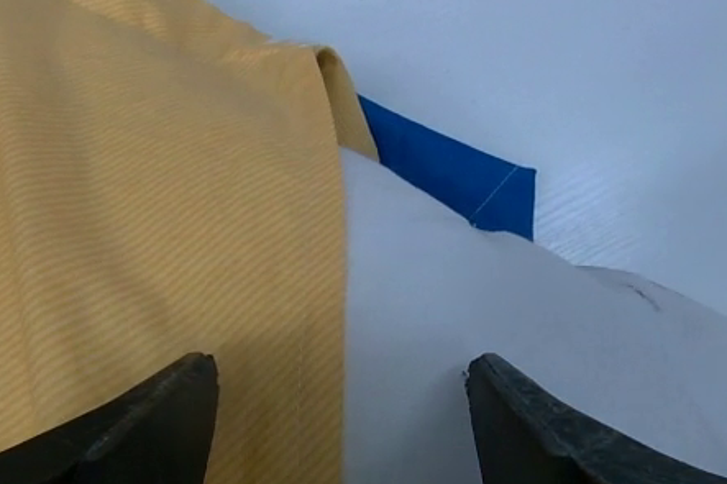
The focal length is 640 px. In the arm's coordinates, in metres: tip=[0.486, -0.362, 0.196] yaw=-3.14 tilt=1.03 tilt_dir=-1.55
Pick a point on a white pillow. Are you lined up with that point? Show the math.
White pillow: pixel (653, 368)
Spot straight below the gripper: (343, 357)
Offset right in the image ≈ 0.084 m
Offset up in the image ≈ -0.002 m
Image right, in the arm's axes = (cos(yaw), sin(yaw)) = (cos(-3.14), sin(-3.14)) = (-1.000, -0.002)
Image up, in the arm's axes = (-sin(yaw), cos(yaw)) = (0.002, -1.000)
Move = offset right × image right + offset up × image up = 0.084 × (-1.000, -0.002) + (-0.002) × (0.002, -1.000) = (-0.084, 0.002) m
Goal = tip + move = (0.486, -0.362) + (-0.084, 0.002) = (0.402, -0.360) m
Length of the move = √((-0.084)² + 0.002²) = 0.084 m
Lined up (within 0.02 m)? 0.084 ≥ 0.02, so no
